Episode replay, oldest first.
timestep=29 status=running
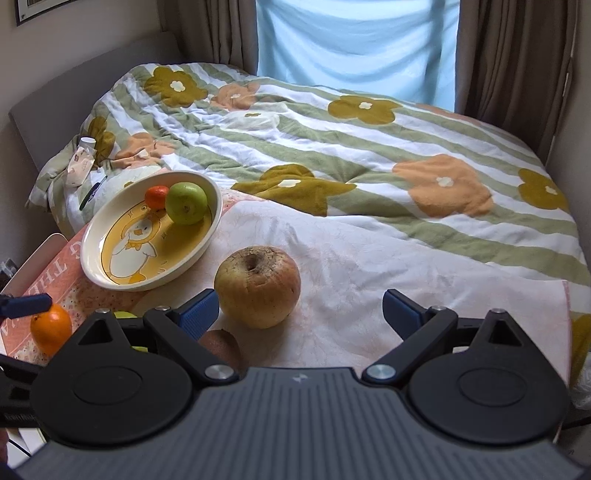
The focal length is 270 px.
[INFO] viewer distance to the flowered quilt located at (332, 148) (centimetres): 80.8
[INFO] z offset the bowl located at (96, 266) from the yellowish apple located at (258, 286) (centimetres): 6.7
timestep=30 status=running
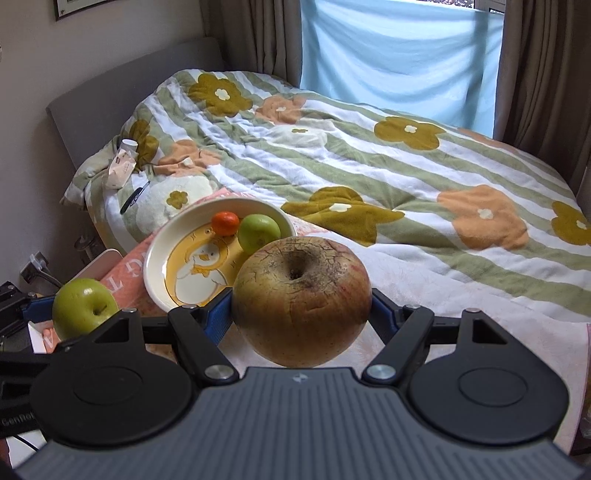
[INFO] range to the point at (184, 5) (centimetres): 116.7
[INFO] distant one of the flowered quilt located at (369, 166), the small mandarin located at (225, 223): flowered quilt
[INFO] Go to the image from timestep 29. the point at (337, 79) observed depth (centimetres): 138.5
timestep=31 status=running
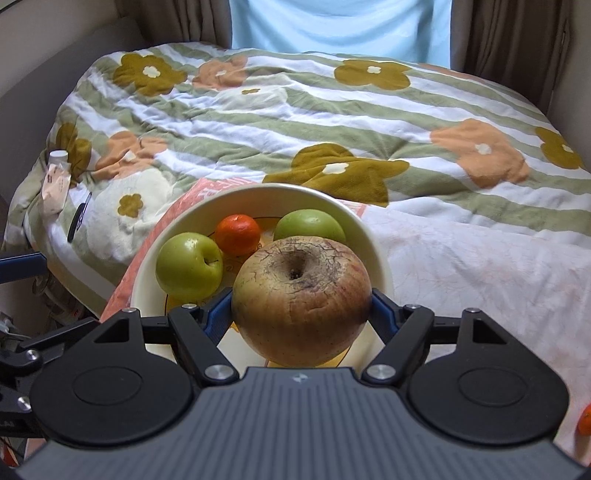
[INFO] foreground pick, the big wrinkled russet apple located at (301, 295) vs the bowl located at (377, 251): big wrinkled russet apple
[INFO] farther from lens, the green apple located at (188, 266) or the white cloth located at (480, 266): white cloth
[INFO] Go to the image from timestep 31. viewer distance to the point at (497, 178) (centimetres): 53.5
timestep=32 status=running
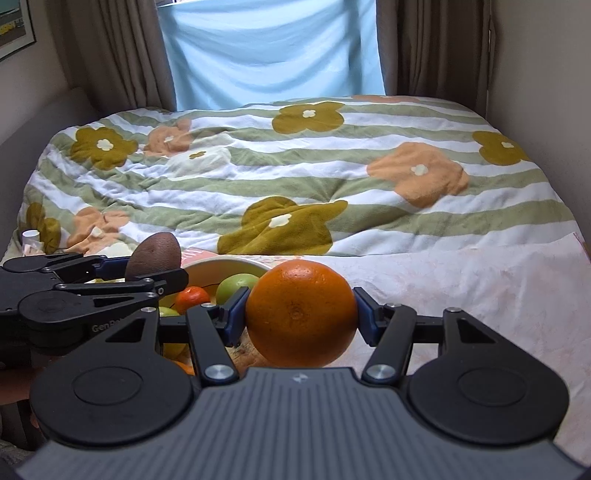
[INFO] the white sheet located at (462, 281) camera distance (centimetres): 27.7
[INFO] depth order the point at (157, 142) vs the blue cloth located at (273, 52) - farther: blue cloth located at (273, 52)
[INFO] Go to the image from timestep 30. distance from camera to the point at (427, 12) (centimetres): 94.5
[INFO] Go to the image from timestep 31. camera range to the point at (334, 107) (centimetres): 73.9
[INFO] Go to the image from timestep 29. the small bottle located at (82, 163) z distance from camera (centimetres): 79.3
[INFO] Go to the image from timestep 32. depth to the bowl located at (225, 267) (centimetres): 29.9
